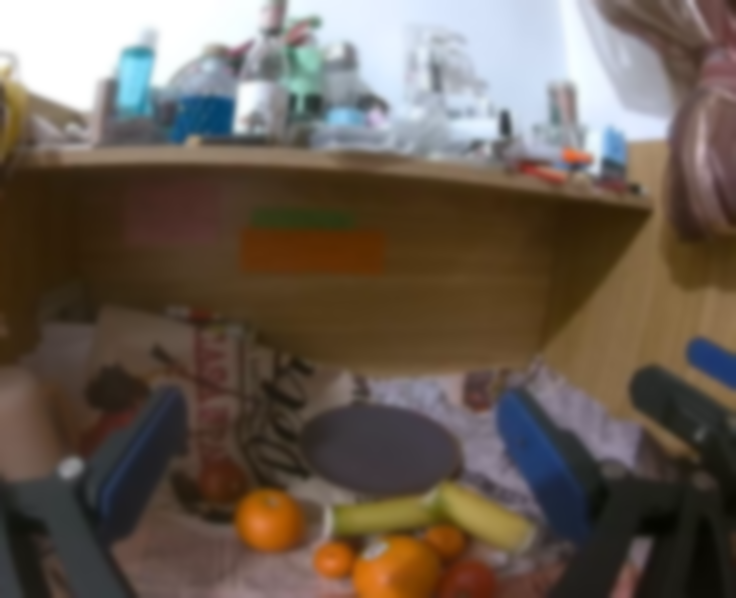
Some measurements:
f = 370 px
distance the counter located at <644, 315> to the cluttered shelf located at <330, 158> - 448 mm
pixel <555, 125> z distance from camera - 430 mm
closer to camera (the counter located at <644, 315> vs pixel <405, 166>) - pixel <405, 166>
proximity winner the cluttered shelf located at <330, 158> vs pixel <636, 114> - the cluttered shelf located at <330, 158>
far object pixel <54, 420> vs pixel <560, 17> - pixel <560, 17>
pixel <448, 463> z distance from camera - 399 mm
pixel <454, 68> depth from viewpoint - 446 mm
